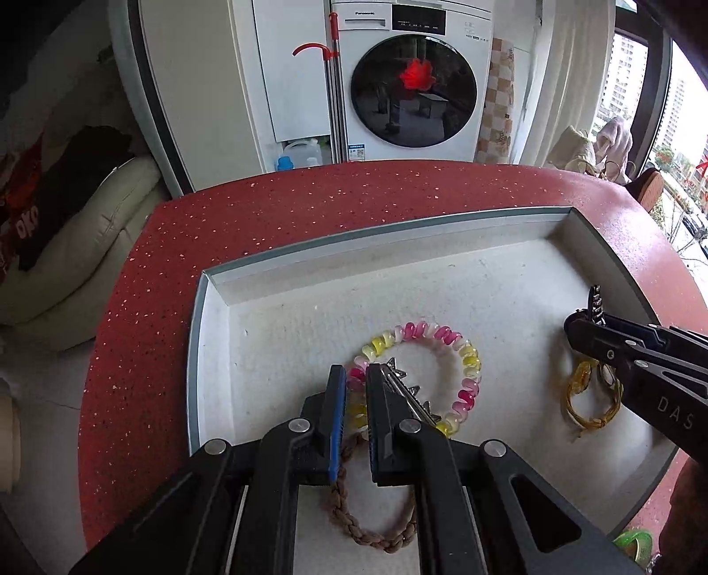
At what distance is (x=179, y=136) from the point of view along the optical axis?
1.884 ft

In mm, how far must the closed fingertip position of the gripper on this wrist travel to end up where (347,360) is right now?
16

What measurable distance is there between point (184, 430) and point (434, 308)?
0.554ft

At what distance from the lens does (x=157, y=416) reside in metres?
0.13

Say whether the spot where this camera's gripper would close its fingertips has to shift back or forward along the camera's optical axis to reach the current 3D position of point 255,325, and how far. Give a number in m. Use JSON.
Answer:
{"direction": "forward", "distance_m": 0.029}

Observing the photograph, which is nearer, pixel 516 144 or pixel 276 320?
pixel 276 320

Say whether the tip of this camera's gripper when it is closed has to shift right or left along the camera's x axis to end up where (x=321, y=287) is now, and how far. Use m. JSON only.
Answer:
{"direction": "left", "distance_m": 0.022}

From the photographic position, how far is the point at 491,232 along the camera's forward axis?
176 mm

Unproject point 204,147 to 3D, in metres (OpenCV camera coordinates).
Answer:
(-0.458, -0.466, 0.632)

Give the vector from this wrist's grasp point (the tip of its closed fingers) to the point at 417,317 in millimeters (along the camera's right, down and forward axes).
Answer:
(36, -26, 27)

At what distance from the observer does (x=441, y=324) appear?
6.05 inches

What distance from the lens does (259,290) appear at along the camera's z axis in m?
0.17

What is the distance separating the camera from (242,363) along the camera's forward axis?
14.6 cm

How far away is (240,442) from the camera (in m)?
0.12

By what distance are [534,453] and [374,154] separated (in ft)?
3.76

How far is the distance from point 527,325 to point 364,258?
0.371ft

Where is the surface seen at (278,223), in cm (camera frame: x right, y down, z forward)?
(-6.7, -6.8, 22.1)

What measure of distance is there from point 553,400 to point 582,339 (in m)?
0.04

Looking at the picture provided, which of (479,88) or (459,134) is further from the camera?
(459,134)

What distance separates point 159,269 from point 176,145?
707 millimetres

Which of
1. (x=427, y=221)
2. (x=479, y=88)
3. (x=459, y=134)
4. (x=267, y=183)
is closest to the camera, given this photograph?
(x=427, y=221)

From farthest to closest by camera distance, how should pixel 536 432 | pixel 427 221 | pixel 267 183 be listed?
pixel 267 183 → pixel 427 221 → pixel 536 432

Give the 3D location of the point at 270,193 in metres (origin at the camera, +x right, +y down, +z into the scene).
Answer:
(-0.087, -0.110, 0.251)

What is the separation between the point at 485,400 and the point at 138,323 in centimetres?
25.2

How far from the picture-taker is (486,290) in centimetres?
16.6

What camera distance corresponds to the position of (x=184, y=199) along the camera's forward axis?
0.27m
